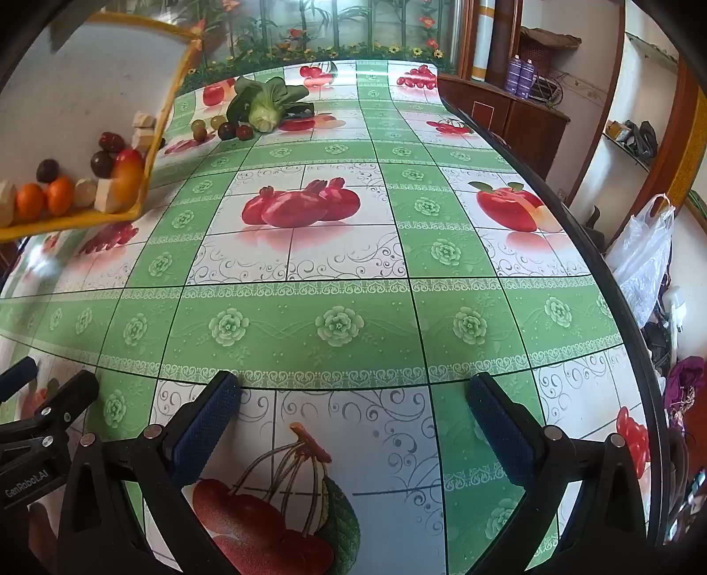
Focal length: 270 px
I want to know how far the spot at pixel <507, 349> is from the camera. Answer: 120 mm
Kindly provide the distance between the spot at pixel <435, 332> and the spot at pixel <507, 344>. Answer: 40 mm
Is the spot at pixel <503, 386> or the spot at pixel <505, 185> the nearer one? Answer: the spot at pixel <503, 386>
